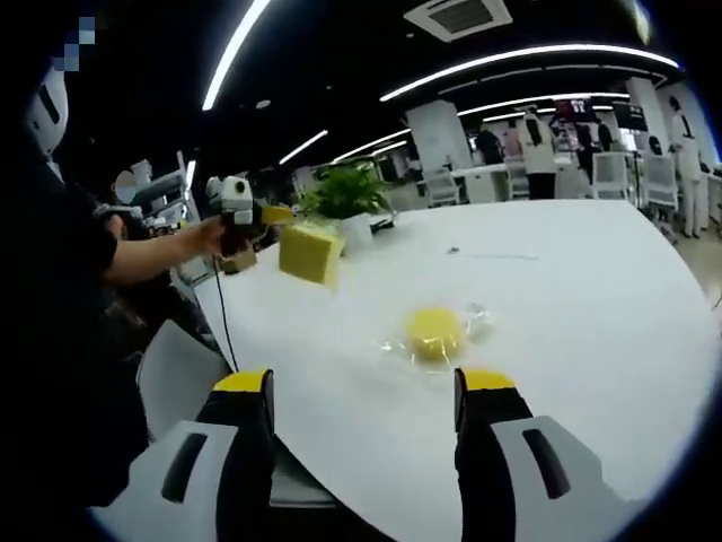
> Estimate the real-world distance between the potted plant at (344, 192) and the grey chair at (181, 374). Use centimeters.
About 77.3 cm.
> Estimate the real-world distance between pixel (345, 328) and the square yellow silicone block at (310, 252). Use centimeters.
About 19.5 cm.
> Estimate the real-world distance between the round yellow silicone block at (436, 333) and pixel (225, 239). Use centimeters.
About 38.2 cm.
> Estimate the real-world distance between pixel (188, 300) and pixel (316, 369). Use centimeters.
About 107.4 cm.
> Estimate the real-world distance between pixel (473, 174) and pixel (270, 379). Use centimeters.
About 329.4 cm.
